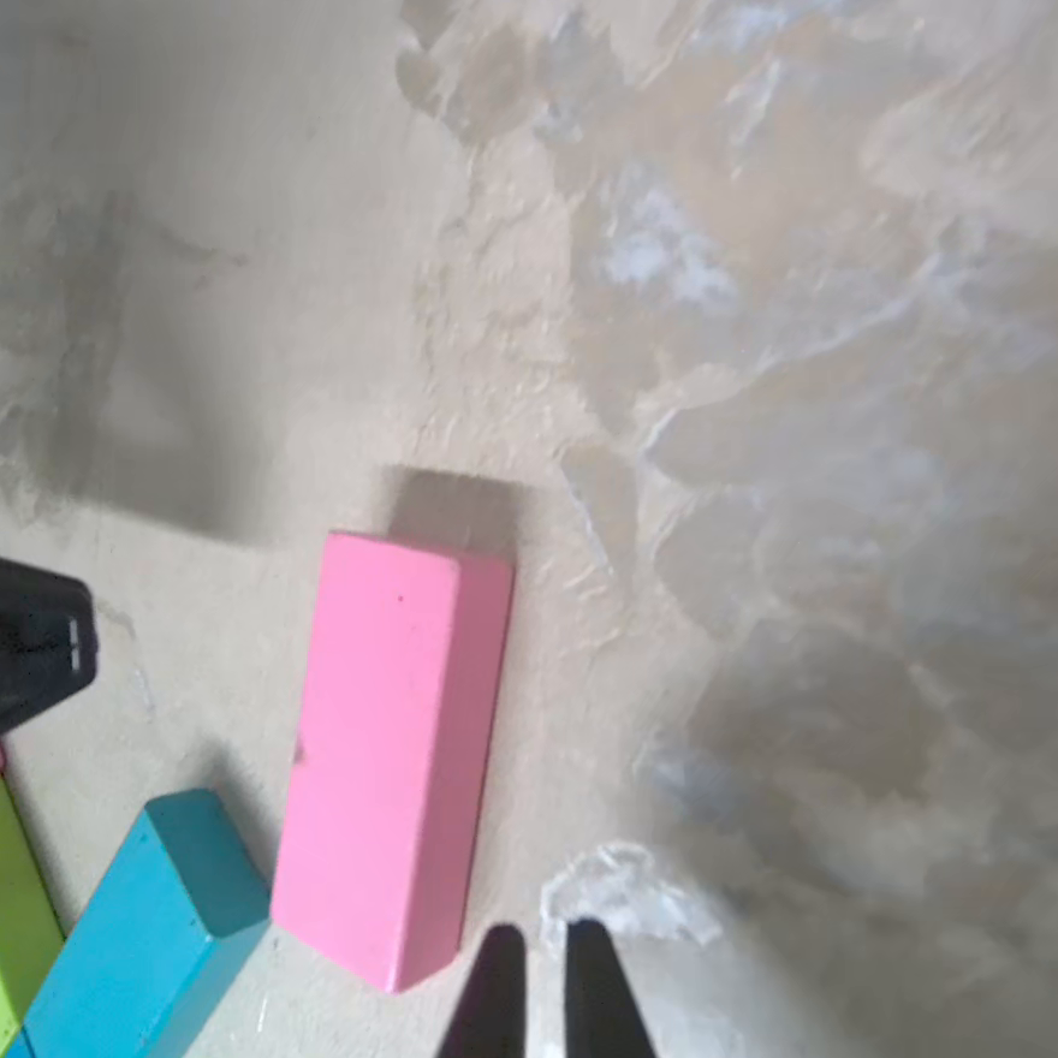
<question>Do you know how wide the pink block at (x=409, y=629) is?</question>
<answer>3.1 centimeters</answer>
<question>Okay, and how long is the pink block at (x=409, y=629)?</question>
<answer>6.1 centimeters</answer>
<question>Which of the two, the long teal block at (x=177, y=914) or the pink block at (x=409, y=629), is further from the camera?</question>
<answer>the long teal block</answer>
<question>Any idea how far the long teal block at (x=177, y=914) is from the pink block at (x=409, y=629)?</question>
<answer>7.1 centimeters</answer>
